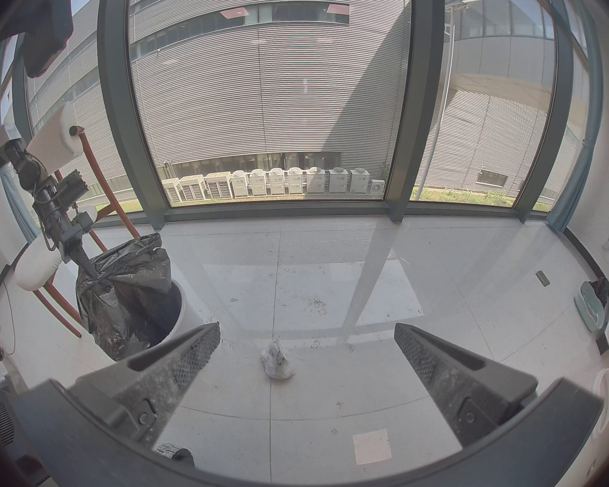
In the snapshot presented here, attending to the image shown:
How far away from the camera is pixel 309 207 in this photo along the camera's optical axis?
103.6 centimetres

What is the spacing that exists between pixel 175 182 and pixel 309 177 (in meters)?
0.825

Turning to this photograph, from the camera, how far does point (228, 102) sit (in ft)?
2.355

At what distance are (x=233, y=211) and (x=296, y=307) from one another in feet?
2.233

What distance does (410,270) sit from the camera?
2.494ft

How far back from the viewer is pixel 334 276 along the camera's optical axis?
0.757m

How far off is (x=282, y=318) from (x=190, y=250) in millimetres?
615

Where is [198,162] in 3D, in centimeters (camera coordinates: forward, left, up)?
(91.1, 60.4, 45.2)

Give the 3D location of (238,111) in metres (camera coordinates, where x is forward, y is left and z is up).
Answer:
(0.755, 0.326, 0.639)

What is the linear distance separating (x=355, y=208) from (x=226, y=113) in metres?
0.863

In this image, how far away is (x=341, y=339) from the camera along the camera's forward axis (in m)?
0.566

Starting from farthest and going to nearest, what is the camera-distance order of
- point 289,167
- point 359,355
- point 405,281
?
1. point 289,167
2. point 405,281
3. point 359,355

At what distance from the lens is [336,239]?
92.2 centimetres

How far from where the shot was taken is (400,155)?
0.852 meters

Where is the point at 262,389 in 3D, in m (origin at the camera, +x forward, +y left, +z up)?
(0.451, 0.122, -0.426)

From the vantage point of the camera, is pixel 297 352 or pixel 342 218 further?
pixel 342 218

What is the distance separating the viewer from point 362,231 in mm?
963

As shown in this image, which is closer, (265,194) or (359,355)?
(359,355)

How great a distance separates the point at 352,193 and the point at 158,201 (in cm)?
120.7

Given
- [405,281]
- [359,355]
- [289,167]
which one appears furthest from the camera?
[289,167]

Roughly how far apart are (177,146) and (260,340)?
106.1cm

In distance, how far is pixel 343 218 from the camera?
3.458 ft

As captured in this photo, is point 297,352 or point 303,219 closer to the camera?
point 297,352
